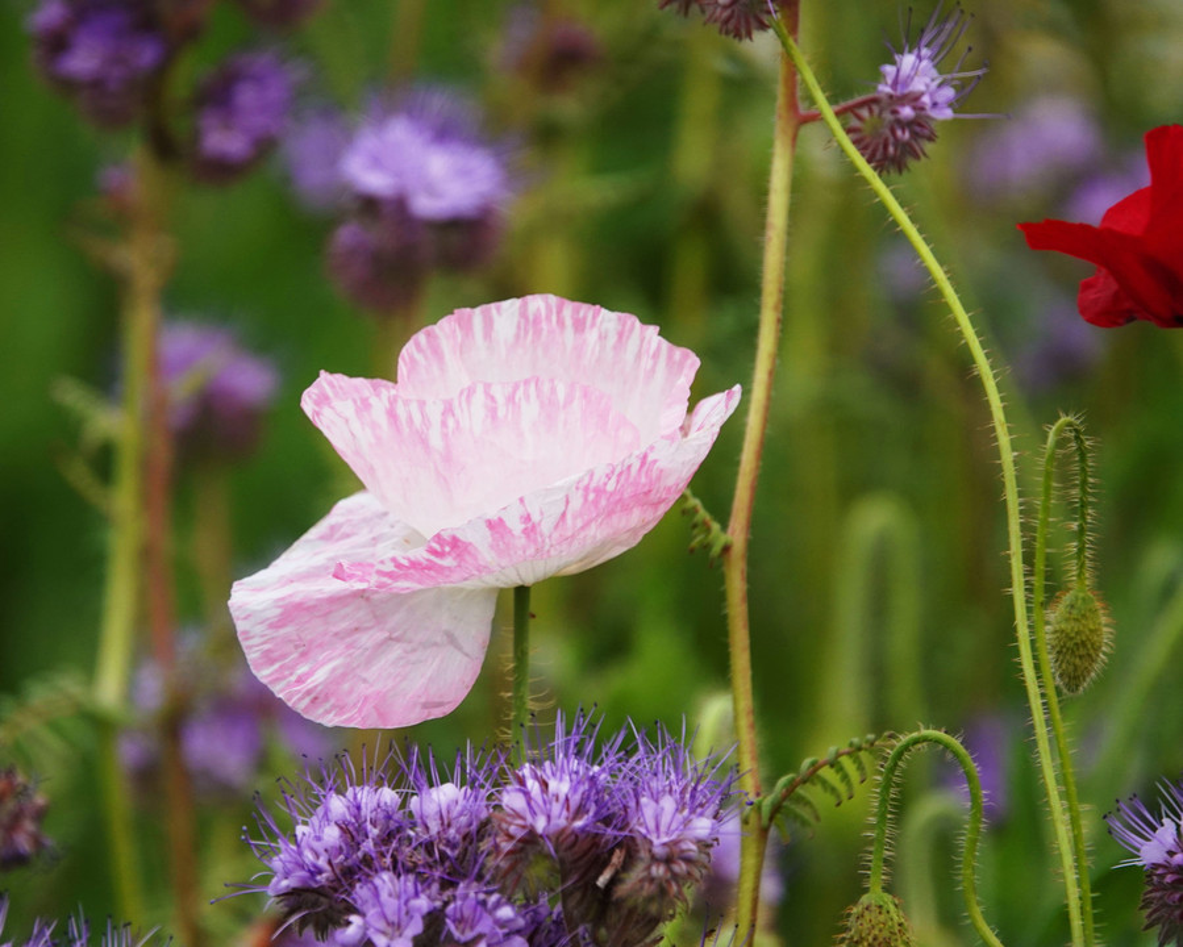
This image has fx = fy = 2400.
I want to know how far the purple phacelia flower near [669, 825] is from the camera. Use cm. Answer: 33.1 cm
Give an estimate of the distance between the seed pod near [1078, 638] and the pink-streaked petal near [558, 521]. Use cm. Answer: 8.2 cm
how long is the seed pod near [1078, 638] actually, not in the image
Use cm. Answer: 1.6 cm
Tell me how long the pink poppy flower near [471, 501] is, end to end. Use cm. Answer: 7.8 cm
